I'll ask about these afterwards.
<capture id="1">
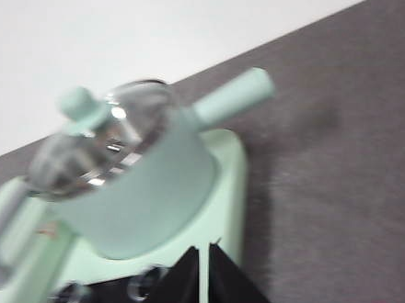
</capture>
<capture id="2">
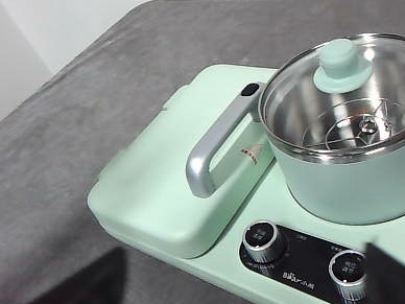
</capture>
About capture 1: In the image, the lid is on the left.
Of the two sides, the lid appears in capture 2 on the right.
